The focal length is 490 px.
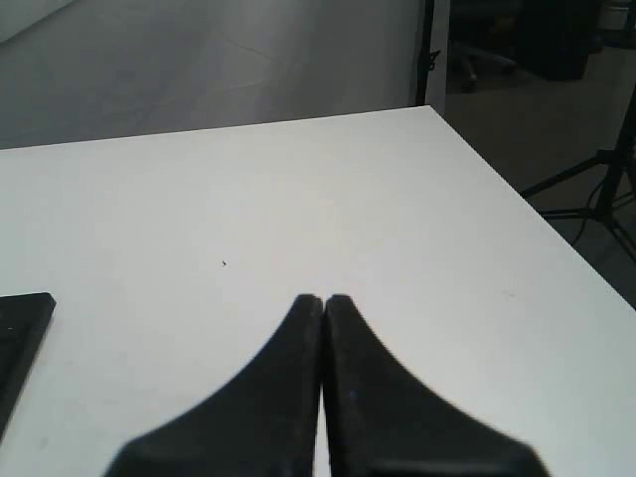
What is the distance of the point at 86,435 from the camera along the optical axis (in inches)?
11.40

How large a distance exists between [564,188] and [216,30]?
1.53 m

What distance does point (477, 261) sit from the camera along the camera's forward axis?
1.335 feet

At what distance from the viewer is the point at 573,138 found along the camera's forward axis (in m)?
2.35

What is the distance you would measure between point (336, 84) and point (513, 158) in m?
1.36

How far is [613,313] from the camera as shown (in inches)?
13.99

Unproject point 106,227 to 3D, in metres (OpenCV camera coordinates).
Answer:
(-0.199, 0.008, 0.466)

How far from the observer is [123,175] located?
1.806 ft

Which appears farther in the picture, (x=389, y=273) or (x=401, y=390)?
(x=389, y=273)

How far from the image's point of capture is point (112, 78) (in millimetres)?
966

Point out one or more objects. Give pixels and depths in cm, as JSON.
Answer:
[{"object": "tripod stand", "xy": [605, 197], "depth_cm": 132.2}]

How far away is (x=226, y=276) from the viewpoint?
0.40m

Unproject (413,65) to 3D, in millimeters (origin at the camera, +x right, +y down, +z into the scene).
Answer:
(233, -371, 1189)

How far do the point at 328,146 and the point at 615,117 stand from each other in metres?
2.50

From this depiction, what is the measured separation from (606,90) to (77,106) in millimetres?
2897

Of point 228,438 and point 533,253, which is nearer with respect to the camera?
point 228,438

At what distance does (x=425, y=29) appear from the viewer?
115.0cm

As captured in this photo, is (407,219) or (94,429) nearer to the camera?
(94,429)
